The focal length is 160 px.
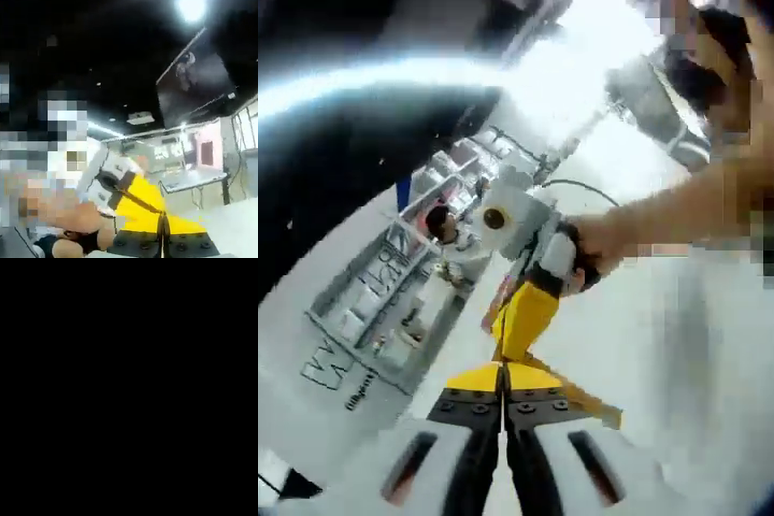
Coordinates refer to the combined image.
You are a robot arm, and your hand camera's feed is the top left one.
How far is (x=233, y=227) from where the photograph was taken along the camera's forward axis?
0.34 m

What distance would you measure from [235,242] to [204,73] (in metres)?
0.65

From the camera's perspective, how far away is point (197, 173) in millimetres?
763

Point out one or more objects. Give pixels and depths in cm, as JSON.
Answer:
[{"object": "dark hanging screen", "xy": [197, 85], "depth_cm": 68.5}]

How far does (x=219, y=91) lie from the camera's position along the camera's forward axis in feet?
1.82

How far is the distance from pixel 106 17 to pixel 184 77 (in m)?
1.64

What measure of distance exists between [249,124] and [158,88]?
4965 mm

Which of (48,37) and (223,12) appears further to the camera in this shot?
(48,37)

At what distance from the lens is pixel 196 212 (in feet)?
1.82

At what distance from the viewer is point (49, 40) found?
191.5cm

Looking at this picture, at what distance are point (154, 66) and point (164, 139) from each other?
116.20 inches

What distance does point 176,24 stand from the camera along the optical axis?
186.7cm

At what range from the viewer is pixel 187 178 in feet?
2.30

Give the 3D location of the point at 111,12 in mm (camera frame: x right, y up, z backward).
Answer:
(-314, 1462, -1668)

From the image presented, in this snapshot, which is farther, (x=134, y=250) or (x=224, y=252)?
(x=224, y=252)

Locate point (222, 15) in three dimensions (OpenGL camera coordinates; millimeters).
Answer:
(1164, 1625, -1543)

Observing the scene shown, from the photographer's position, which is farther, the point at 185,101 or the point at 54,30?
the point at 54,30

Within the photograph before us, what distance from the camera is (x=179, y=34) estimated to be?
6.717ft
